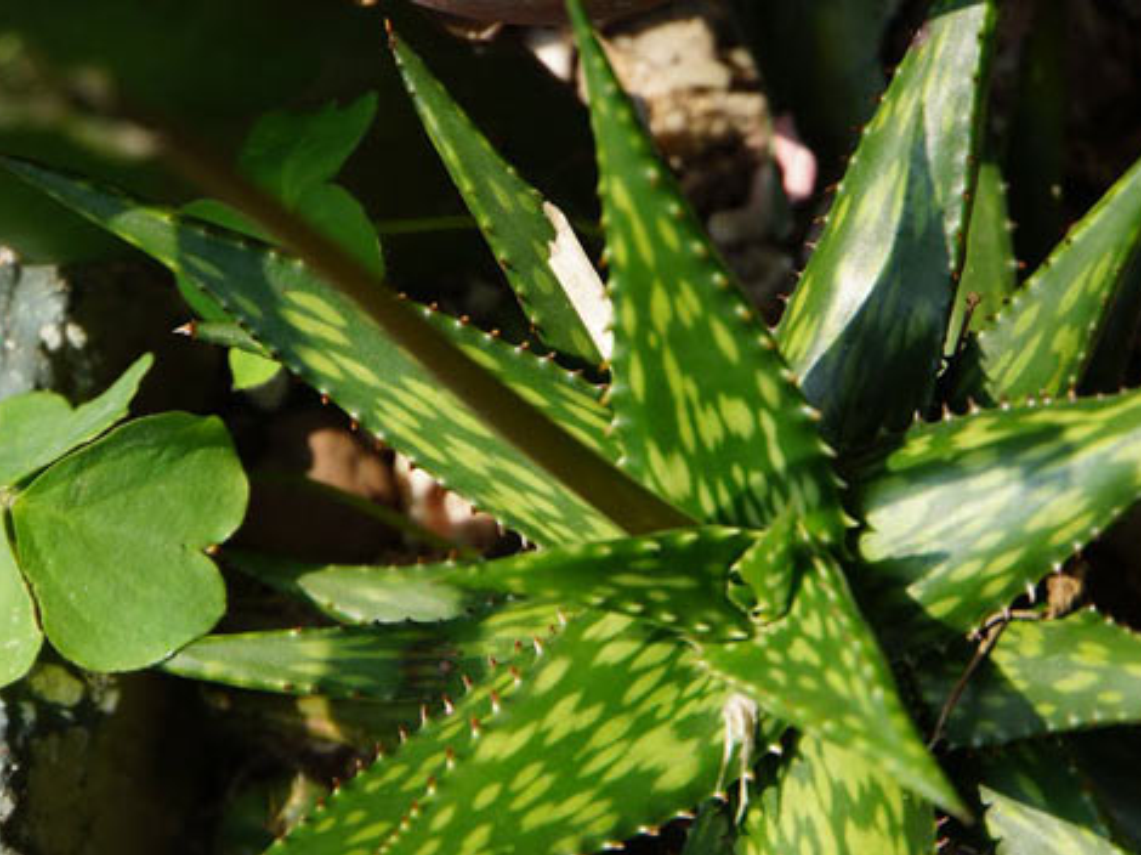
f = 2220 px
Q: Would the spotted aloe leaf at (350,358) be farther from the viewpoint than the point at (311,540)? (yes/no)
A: no
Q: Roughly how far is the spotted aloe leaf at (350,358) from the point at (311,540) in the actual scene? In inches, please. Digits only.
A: 3.5
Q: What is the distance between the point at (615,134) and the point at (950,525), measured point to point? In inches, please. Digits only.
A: 2.2
